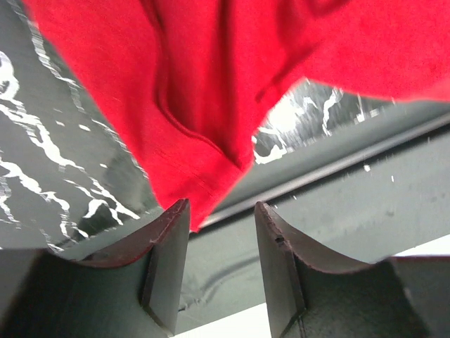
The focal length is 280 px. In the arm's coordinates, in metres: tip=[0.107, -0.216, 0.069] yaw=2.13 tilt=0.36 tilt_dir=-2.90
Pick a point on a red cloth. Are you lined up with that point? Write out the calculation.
Red cloth: pixel (185, 75)
Going straight down, the gripper lands at: (216, 173)
Offset right in the picture ≈ -0.017 m
Offset up in the picture ≈ 0.061 m
Picture right, in the arm's axes = (cos(yaw), sin(yaw)) = (cos(2.13), sin(2.13)) = (-0.531, 0.848)
Picture up, in the arm's axes = (-sin(yaw), cos(yaw)) = (-0.848, -0.531)
Move = offset right × picture right + offset up × picture up = -0.017 × (-0.531, 0.848) + 0.061 × (-0.848, -0.531) = (-0.043, -0.047) m
Target = tip + move = (0.107, -0.216) + (-0.043, -0.047) = (0.064, -0.263) m
Length of the move = √((-0.043)² + (-0.047)²) = 0.064 m
Lined up (within 0.02 m)? 0.064 ≥ 0.02, so no
